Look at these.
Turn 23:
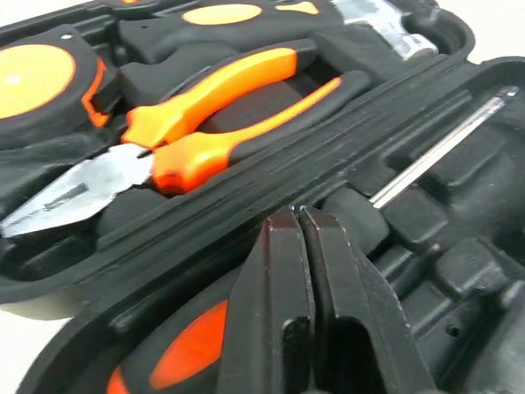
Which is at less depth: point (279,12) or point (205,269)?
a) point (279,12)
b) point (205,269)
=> b)
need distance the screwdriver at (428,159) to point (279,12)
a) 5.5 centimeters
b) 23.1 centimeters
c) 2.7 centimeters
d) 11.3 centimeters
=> d)
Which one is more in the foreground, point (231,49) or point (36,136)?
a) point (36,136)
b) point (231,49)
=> a)
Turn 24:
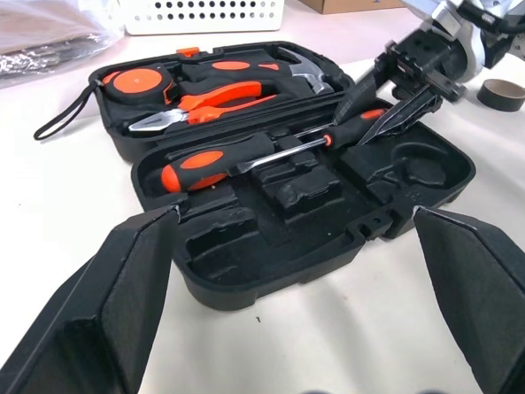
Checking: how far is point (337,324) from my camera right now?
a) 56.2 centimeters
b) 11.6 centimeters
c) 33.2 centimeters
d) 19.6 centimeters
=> d)
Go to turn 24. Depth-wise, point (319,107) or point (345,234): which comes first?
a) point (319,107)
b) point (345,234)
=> b)
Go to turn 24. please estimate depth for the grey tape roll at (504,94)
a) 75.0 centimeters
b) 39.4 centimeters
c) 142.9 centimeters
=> b)
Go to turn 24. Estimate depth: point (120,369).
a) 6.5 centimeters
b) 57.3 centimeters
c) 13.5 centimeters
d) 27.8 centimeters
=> a)
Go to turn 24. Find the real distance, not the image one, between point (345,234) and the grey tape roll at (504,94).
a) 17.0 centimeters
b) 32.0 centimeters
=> b)
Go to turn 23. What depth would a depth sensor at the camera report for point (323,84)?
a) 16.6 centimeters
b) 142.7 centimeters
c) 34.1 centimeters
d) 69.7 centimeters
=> a)
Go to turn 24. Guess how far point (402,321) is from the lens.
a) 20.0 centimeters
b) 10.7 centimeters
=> a)
